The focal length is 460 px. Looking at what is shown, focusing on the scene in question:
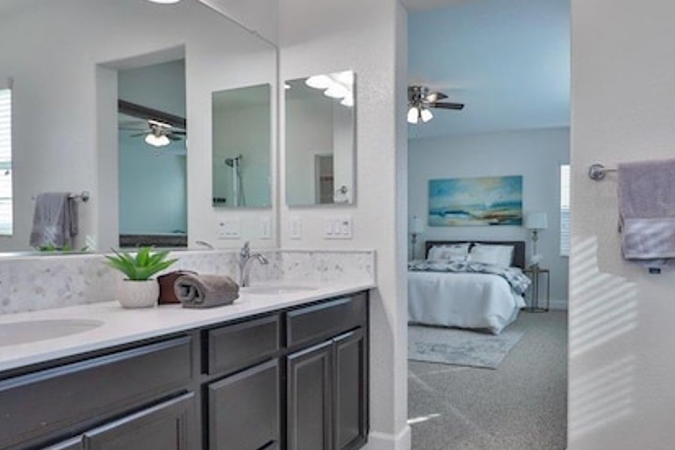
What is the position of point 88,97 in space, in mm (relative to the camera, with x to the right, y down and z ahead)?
(-864, -449, 1798)

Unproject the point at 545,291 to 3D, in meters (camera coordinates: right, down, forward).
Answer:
(3.00, 0.95, 6.30)

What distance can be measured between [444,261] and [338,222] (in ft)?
12.9

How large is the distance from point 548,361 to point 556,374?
0.37 meters

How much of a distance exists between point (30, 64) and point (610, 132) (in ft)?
6.85

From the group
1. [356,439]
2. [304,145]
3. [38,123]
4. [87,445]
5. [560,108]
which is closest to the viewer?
[87,445]

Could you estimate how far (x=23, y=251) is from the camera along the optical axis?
1.60 metres

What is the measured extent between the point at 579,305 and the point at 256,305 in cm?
130

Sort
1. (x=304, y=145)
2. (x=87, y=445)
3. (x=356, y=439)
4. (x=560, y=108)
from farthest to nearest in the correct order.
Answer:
(x=560, y=108)
(x=304, y=145)
(x=356, y=439)
(x=87, y=445)

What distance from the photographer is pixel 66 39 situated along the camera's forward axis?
5.74 feet

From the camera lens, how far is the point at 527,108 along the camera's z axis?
541cm

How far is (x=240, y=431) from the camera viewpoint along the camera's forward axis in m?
1.48

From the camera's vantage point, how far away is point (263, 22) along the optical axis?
2.51 metres

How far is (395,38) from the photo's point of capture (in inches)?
88.8

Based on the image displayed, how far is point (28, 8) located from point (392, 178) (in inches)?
57.2

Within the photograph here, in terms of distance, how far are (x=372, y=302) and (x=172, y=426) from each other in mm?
1198

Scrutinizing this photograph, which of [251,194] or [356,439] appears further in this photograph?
[251,194]

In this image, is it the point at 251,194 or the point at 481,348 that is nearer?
the point at 251,194

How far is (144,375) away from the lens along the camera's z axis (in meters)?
1.20

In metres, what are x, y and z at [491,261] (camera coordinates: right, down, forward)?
(2.16, 0.51, 6.20)

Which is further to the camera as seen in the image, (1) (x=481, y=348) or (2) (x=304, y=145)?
(1) (x=481, y=348)

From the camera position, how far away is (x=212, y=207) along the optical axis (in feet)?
7.76

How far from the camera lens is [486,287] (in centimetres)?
474
